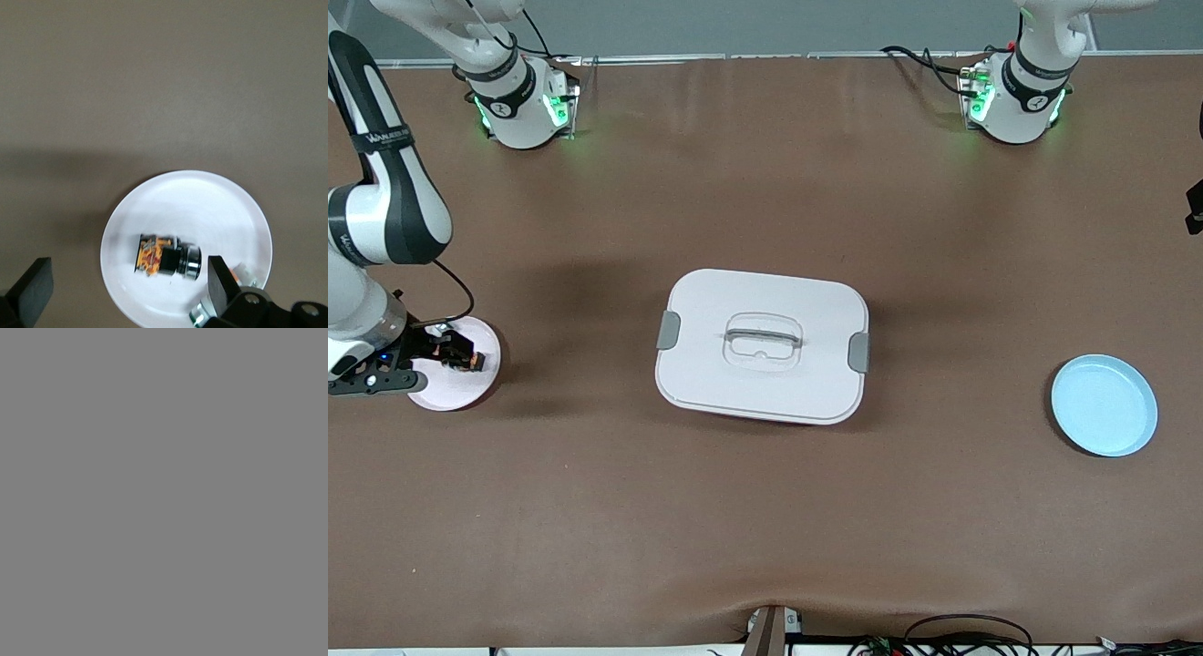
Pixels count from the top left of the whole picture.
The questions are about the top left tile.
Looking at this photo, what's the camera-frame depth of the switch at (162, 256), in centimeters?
26.9 cm.
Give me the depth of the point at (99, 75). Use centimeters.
27.8 cm.
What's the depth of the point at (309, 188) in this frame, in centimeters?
31.1 cm.
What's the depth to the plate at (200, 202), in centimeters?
29.5 cm.
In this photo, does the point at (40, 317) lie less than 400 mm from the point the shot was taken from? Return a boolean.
True
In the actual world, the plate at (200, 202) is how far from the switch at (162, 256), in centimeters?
7.1 cm.
